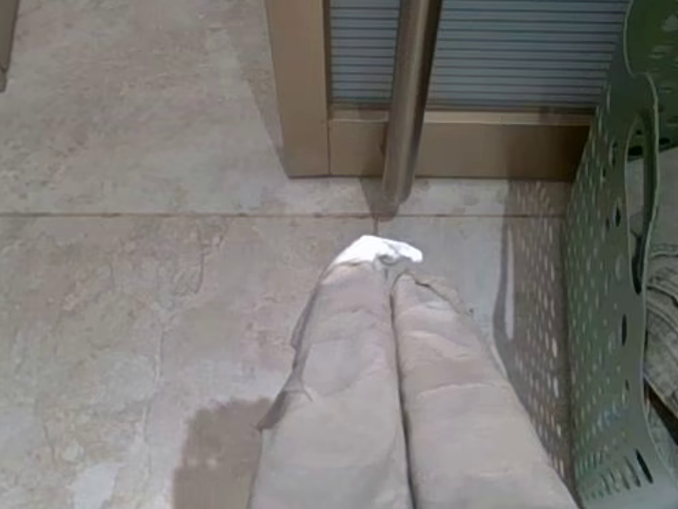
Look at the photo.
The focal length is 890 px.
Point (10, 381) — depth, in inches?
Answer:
33.4
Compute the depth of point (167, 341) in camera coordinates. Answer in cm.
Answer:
85.8
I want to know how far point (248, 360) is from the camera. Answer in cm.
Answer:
84.5
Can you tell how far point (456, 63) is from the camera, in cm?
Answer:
72.0
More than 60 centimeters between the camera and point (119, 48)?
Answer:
Yes
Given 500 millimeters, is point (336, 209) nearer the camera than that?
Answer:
No
